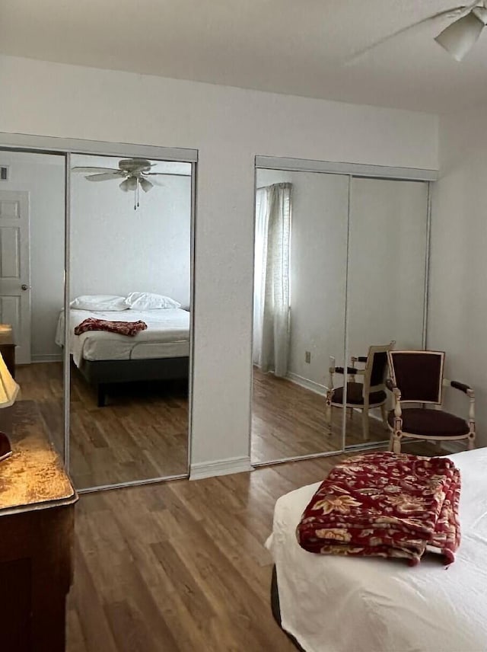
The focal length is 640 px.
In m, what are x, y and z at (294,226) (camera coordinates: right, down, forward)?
(0.35, -0.68, 4.33)

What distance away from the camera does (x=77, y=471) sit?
3834mm

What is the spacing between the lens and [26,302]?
368 centimetres

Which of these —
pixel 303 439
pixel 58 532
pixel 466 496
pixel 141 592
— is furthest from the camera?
pixel 303 439

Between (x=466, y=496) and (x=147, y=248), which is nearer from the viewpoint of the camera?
(x=466, y=496)

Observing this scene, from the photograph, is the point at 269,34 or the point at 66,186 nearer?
the point at 269,34

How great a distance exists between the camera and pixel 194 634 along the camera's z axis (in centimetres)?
245

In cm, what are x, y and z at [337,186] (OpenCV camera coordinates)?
(65, -96, 439)

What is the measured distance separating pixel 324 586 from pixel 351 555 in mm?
121

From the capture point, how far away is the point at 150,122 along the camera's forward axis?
3.75 m

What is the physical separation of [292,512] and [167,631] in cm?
76

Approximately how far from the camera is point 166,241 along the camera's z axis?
154 inches

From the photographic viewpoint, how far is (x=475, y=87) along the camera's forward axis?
3859mm

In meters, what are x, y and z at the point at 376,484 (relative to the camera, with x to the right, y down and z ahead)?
(0.45, 0.53, 2.15)

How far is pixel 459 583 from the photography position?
1674 millimetres

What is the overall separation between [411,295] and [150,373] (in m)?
2.08

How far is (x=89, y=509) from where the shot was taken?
3559 millimetres

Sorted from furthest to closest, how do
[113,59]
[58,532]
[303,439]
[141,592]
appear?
1. [303,439]
2. [113,59]
3. [141,592]
4. [58,532]

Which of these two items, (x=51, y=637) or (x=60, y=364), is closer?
(x=51, y=637)

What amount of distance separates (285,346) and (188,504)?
1.33 metres

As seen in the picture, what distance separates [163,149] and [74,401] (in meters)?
1.59

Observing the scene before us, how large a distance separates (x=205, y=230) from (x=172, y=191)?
0.31 meters

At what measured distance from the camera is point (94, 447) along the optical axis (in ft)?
12.7
